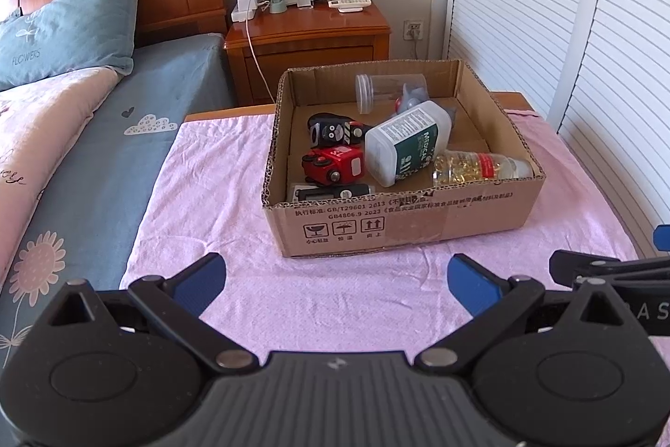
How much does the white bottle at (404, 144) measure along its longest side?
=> 10.0 cm
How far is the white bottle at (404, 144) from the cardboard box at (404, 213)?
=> 7.0 cm
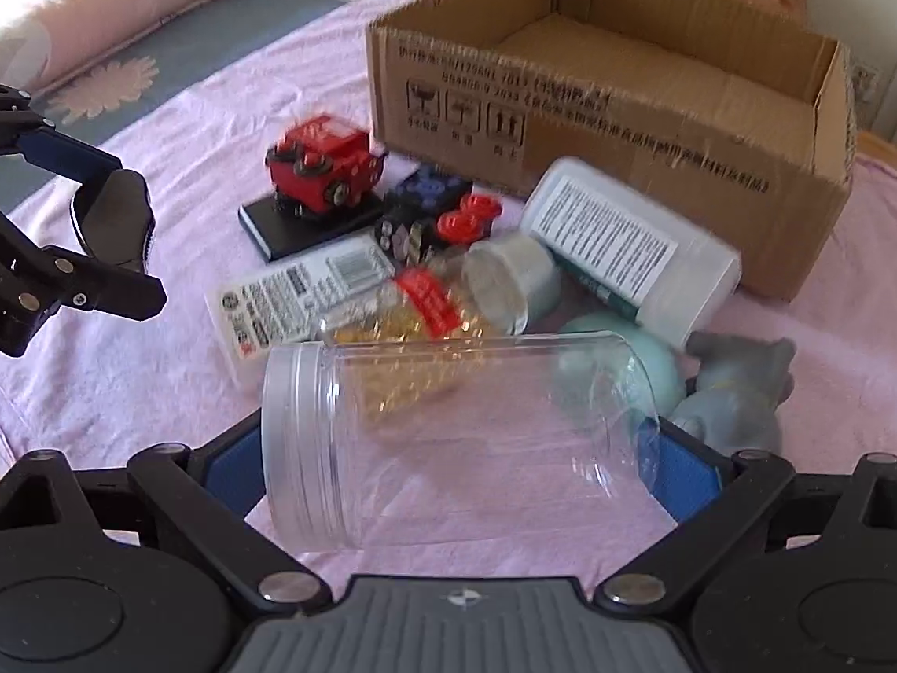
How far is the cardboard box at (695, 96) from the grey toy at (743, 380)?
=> 26.3 cm
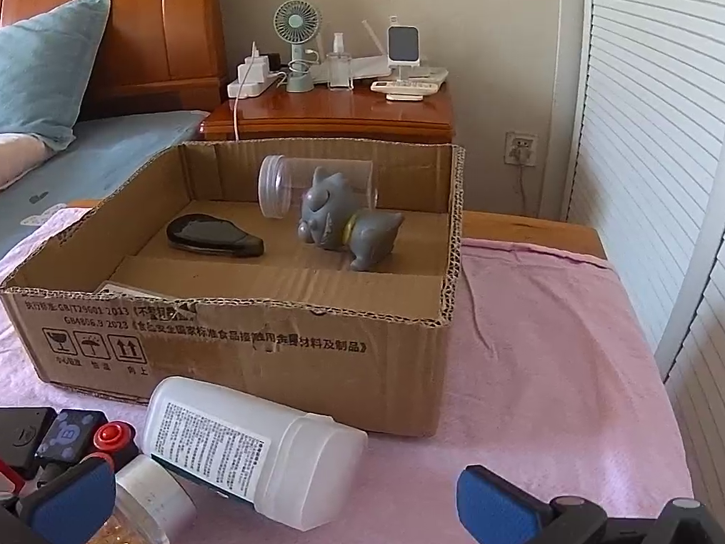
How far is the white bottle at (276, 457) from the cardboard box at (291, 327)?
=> 6.4 cm
